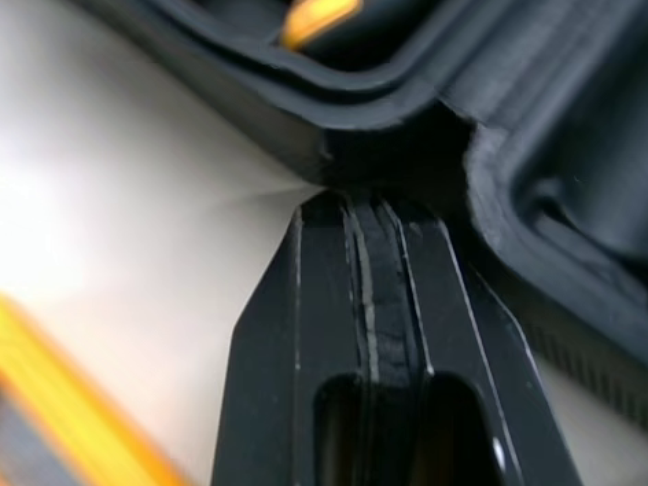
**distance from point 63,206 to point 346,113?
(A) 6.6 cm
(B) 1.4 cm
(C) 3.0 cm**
(A) 6.6 cm

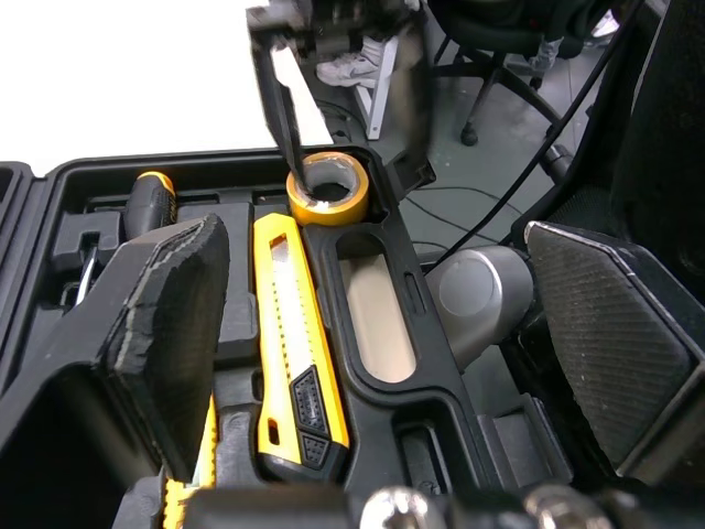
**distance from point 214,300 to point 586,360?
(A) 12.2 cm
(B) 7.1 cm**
(B) 7.1 cm

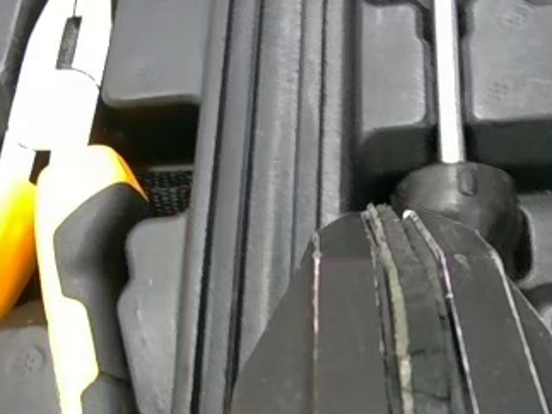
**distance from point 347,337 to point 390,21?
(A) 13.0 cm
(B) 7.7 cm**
(B) 7.7 cm

